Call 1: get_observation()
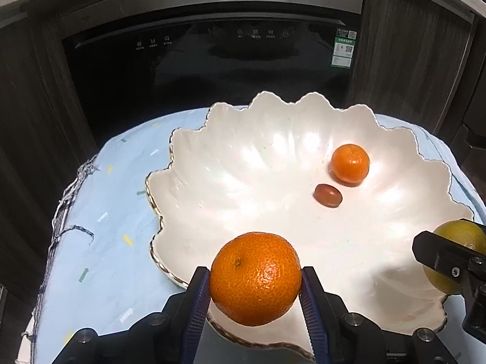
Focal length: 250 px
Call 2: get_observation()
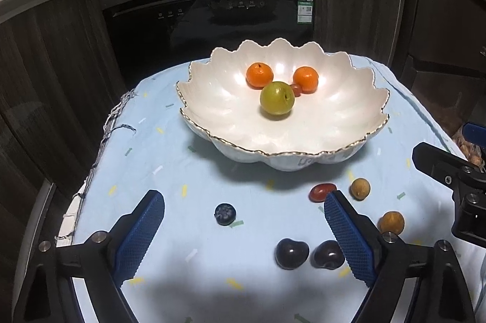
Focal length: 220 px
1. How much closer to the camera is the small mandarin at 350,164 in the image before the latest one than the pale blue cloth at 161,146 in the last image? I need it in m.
0.041
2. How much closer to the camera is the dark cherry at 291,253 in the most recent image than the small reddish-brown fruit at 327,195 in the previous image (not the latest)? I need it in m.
0.081
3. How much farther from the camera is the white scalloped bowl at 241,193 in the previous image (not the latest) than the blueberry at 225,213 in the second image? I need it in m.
0.051
